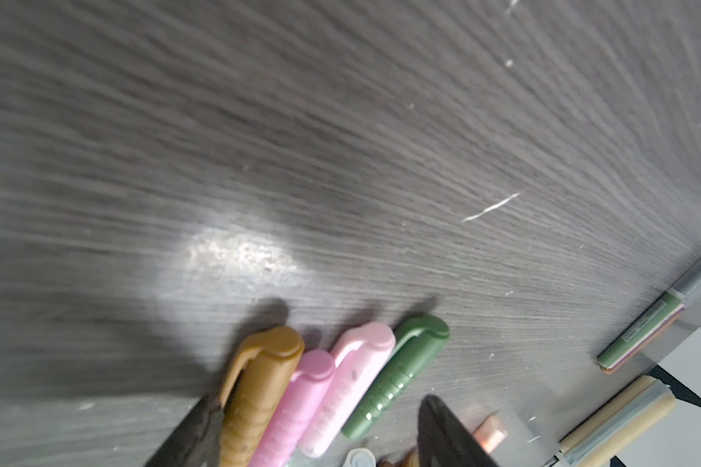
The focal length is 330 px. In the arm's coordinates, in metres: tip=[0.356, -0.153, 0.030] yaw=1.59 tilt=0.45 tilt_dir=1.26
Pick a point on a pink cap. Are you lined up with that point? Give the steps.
Pink cap: pixel (302, 398)
Spot straight below the gripper: (300, 389)
Gap right in the image ≈ 0.001 m
Gap up in the image ≈ -0.004 m
Image right, in the arm's axes = (cos(yaw), sin(yaw)) = (cos(1.59), sin(1.59)) = (-0.019, 1.000)
Image up, in the arm's axes = (-sin(yaw), cos(yaw)) = (-1.000, -0.019)
Move = gap right × image right + gap up × image up = 0.001 × (-0.019, 1.000) + (-0.004) × (-1.000, -0.019) = (0.004, 0.001) m
Target = tip + move = (0.356, -0.153) + (0.004, 0.001) = (0.360, -0.152) m
Length of the move = √(0.004² + 0.001²) = 0.004 m
Lined up (within 0.02 m)? 0.004 < 0.02, so yes
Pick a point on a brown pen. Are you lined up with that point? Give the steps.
Brown pen: pixel (269, 351)
Spot straight below the gripper: (300, 389)
Gap right in the image ≈ -0.008 m
Gap up in the image ≈ 0.019 m
Image right, in the arm's axes = (cos(yaw), sin(yaw)) = (cos(1.59), sin(1.59)) = (-0.019, 1.000)
Image up, in the arm's axes = (-sin(yaw), cos(yaw)) = (-1.000, -0.019)
Move = gap right × image right + gap up × image up = -0.008 × (-0.019, 1.000) + 0.019 × (-1.000, -0.019) = (-0.019, -0.008) m
Target = tip + move = (0.356, -0.153) + (-0.019, -0.008) = (0.337, -0.161) m
Length of the move = √((-0.019)² + (-0.008)²) = 0.021 m
Lined up (within 0.02 m)? 0.021 ≥ 0.02, so no
